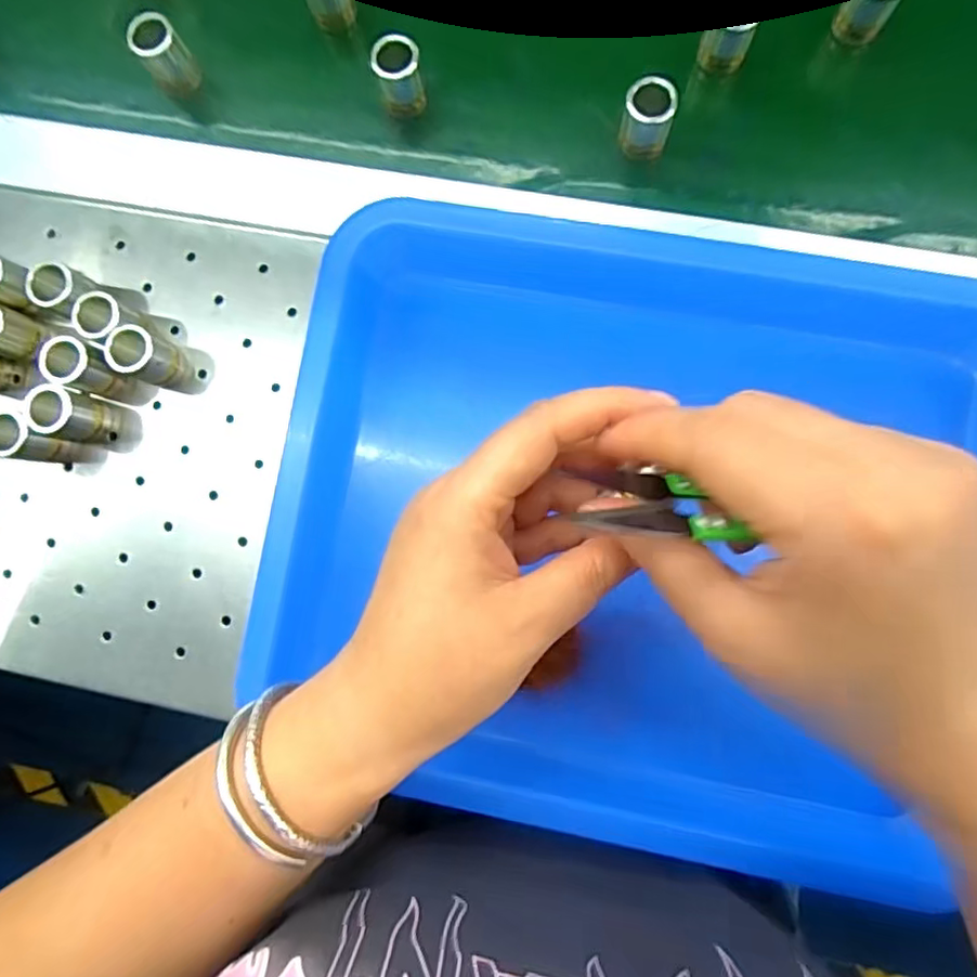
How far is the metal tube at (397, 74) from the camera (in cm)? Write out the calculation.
Endpoints: (390, 33), (403, 117)
Actual size ≈ 4.3 cm
Size in pixels = √((403 − 390)² + (117 − 33)²) = 85 px
Focal length ≈ 630 px
Depth = focal length × actual size ÷ size in pixels = 630 × 4.3 ÷ 85 = 31.9 cm
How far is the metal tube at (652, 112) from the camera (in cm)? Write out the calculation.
Endpoints: (656, 75), (641, 159)
Actual size ≈ 4.1 cm
Size in pixels = √((656 − 641)² + (159 − 75)²) = 85 px
Depth = focal length × actual size ÷ size in pixels = 630 × 4.1 ÷ 85 = 30.4 cm
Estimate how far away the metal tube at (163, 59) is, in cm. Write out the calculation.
Endpoints: (135, 14), (190, 95)
Actual size ≈ 5.1 cm
Size in pixels = √((190 − 135)² + (95 − 14)²) = 98 px
Depth = focal length × actual size ÷ size in pixels = 630 × 5.1 ÷ 98 = 32.8 cm
